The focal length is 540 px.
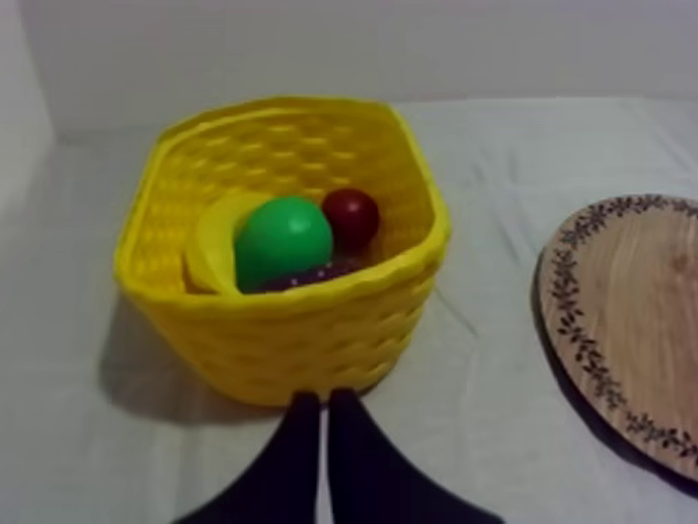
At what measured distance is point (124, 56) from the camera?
59.2 cm

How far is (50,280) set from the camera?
42.2 centimetres

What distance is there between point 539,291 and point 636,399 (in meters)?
0.105

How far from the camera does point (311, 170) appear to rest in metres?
0.439

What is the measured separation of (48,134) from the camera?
0.622 meters

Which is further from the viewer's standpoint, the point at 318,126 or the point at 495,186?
the point at 495,186

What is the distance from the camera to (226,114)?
16.32 inches

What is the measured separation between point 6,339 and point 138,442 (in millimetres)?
173

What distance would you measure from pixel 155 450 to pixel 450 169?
0.378m

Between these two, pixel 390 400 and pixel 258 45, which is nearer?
pixel 390 400

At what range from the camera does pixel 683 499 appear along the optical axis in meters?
0.240

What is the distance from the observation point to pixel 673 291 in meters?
0.357

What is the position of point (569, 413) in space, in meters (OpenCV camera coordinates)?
(0.134, 0.090, 0.298)

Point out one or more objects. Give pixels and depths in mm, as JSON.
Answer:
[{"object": "woven plastic basket", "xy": [289, 335], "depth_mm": 250}, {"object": "curved yellow toy banana", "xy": [208, 244], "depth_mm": 379}, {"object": "round green toy fruit", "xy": [283, 240], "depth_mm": 361}, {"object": "small red fruit", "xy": [351, 216], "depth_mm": 400}]

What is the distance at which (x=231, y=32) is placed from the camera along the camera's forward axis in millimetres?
591

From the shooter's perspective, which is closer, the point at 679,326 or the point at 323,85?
the point at 679,326

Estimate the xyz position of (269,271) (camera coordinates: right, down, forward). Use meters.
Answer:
(-0.054, 0.006, 0.364)

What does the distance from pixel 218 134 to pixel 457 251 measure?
211 millimetres
